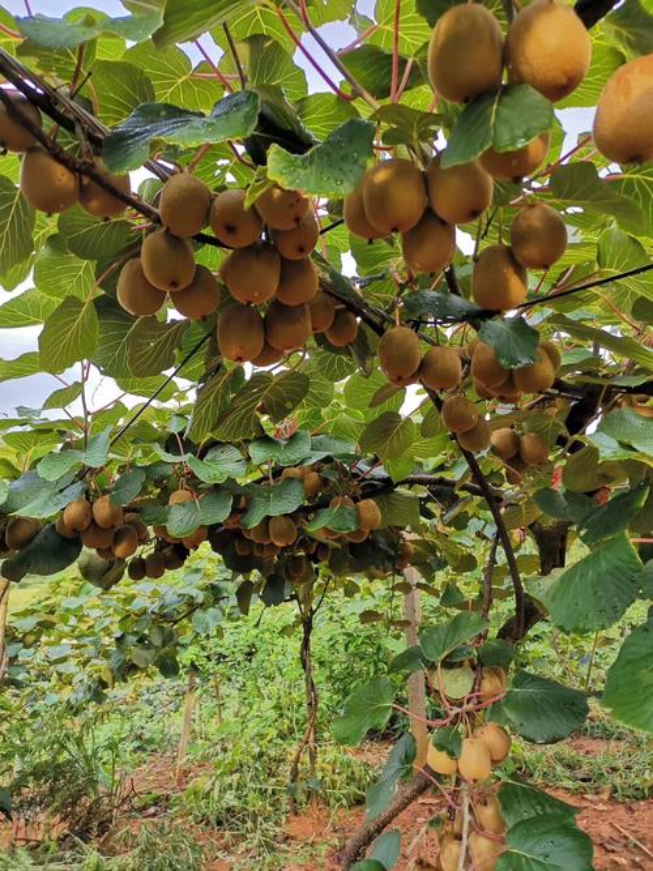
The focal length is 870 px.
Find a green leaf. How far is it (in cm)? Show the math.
Pixel: (178, 128)
Edge pixels: (103, 148), (259, 107)
Size in the image = √((259 - 103)² + (148 - 107)²) = 161 px
Real size ≈ 12.6 cm
Depth = focal length × real size / size in the image = 870 × 12.6 / 161 = 68.1 cm
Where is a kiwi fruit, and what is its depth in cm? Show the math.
Pixel: (393, 195)
Edge pixels: (389, 233), (396, 158)
Size in the image = √((396 - 389)² + (233 - 158)²) = 75 px
Real size ≈ 6.0 cm
Depth = focal length × real size / size in the image = 870 × 6.0 / 75 = 69.6 cm
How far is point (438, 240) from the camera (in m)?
0.721
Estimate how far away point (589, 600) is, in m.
0.806
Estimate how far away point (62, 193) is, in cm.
72.9
